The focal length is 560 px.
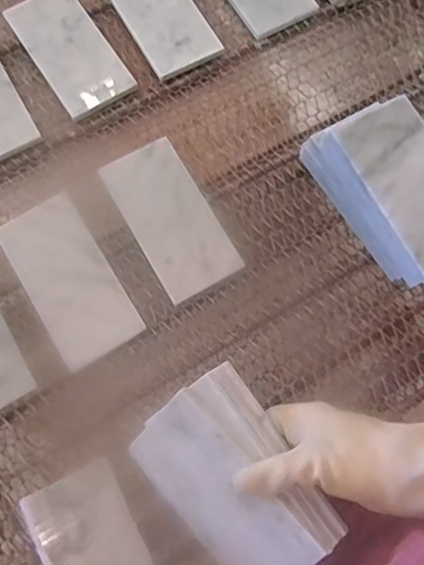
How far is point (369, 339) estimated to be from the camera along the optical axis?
509 mm

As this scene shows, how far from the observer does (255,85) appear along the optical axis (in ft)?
1.882

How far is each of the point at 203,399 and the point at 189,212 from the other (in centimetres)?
17.6

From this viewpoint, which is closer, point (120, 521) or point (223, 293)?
point (120, 521)

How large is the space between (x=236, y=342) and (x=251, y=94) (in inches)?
10.23

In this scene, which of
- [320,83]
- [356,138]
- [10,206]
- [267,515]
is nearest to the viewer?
[267,515]

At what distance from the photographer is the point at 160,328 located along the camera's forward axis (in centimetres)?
49.7

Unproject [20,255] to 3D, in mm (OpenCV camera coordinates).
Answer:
(-173, -25, 494)

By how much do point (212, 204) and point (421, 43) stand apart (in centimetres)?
30.3

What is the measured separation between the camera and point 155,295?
1.649 ft

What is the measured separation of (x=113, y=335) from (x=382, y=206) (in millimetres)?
253

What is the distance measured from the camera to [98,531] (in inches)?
16.93

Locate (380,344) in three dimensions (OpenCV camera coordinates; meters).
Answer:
(0.150, 0.054, 0.509)

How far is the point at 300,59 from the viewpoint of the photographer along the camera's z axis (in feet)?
1.899

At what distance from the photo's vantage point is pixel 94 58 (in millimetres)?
548

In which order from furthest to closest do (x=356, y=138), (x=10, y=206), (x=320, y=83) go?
(x=320, y=83) → (x=10, y=206) → (x=356, y=138)

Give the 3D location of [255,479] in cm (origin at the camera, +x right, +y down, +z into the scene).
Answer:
(3.0, 13.7, 40.0)

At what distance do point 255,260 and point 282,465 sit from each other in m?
0.195

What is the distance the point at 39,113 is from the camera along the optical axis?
21.17 inches

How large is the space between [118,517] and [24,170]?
12.67 inches

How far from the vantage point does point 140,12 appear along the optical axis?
0.570 m

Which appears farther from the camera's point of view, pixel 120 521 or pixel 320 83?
pixel 320 83

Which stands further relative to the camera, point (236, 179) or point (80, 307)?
point (236, 179)
